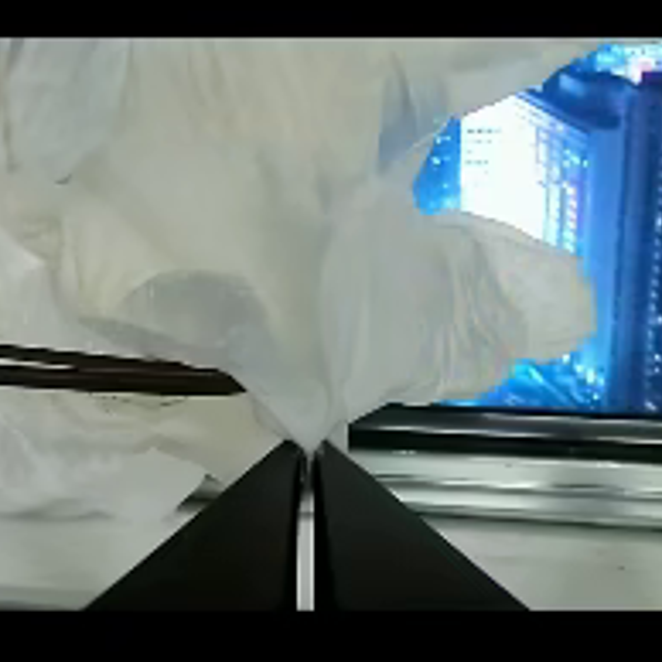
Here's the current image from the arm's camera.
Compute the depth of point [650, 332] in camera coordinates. The depth is 41.9 centimeters.
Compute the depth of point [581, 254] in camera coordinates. The depth is 41.5 centimeters.
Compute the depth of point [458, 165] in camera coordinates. The depth is 41.3 centimeters.
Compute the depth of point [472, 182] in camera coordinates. The depth is 41.4 centimeters.
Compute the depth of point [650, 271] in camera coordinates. The depth is 41.2 centimeters.
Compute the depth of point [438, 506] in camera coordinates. The depth is 45.6 centimeters.
